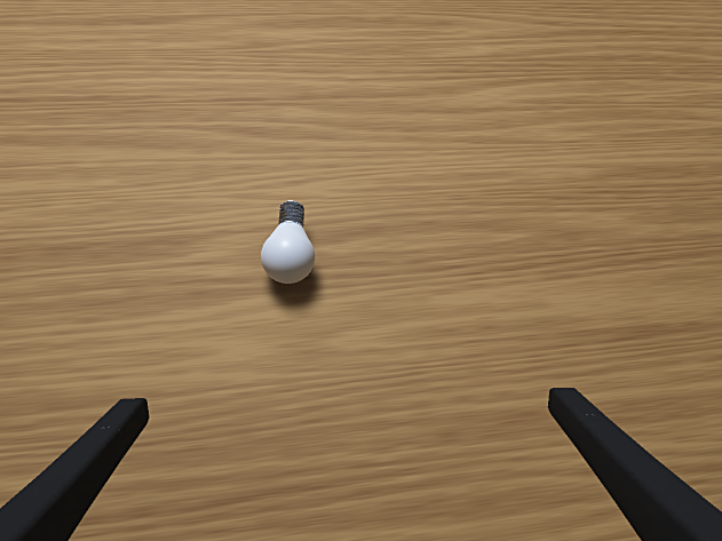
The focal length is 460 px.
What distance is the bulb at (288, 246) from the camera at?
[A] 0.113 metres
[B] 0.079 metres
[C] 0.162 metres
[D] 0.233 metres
[D] 0.233 metres
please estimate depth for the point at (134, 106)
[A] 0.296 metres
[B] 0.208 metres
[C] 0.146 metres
[A] 0.296 metres
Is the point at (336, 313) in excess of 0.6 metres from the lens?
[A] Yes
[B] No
[B] No
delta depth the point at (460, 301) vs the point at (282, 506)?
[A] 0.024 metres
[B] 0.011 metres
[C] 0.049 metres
[C] 0.049 metres
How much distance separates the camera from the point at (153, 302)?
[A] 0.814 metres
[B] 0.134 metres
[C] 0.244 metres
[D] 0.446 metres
[C] 0.244 metres
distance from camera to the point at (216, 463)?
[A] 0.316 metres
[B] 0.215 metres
[B] 0.215 metres
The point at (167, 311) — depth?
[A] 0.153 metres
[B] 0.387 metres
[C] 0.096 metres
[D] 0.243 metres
[D] 0.243 metres
